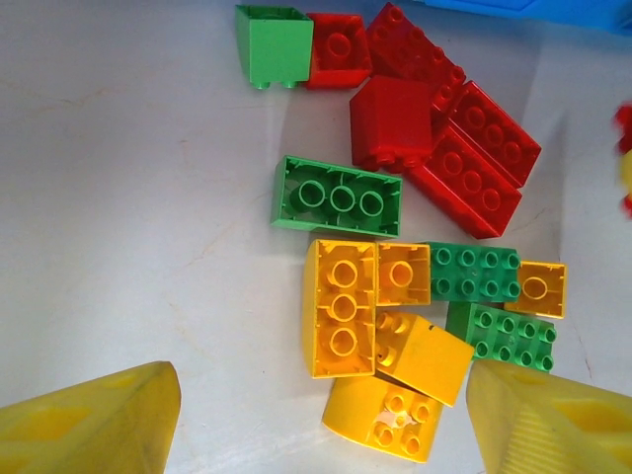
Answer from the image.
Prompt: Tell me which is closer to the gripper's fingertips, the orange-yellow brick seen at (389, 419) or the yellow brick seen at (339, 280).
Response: yellow brick

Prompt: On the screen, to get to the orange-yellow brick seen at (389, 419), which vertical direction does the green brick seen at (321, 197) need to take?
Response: down

